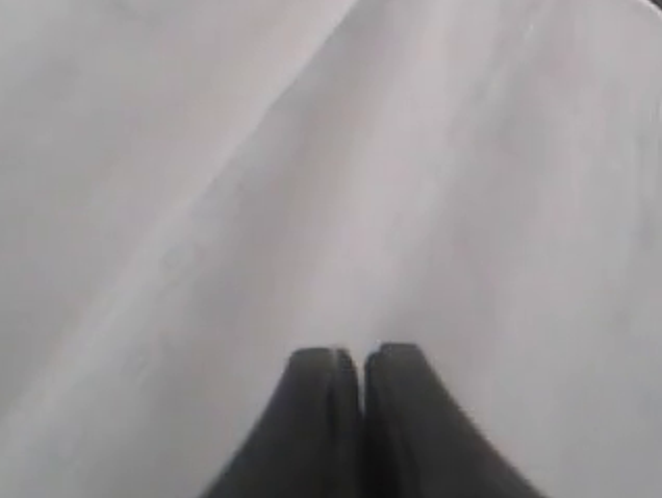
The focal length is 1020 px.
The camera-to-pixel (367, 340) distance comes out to twenty-seven inches.
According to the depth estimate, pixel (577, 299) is twenty-eight inches from the camera.
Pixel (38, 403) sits twenty-five inches from the camera.
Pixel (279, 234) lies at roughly twenty-seven inches from the camera.
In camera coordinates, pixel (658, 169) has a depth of twenty-eight inches.
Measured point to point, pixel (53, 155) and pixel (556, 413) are fifteen inches apart.
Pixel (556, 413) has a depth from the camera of twenty-eight inches.
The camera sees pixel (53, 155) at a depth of twenty-six inches.
